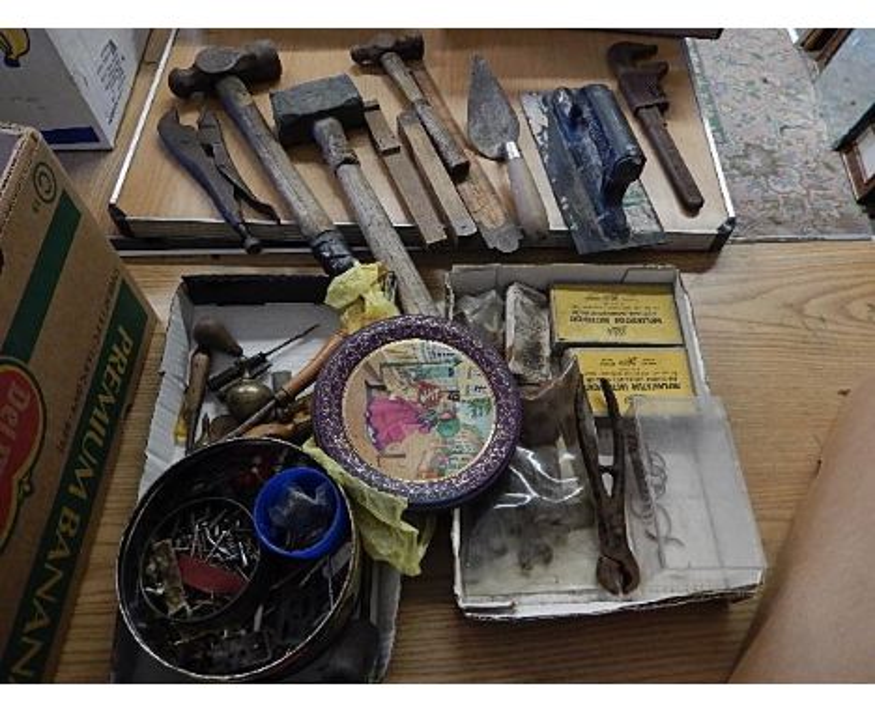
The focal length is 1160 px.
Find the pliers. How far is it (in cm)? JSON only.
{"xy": [608, 503], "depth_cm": 104.5}
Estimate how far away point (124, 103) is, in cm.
136.8
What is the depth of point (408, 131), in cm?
129.0
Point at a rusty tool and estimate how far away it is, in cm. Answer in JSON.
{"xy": [329, 133], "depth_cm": 127.3}
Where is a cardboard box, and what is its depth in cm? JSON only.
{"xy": [683, 492], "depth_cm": 106.4}
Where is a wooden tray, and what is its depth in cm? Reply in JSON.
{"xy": [447, 58], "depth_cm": 141.1}
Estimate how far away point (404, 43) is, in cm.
137.3
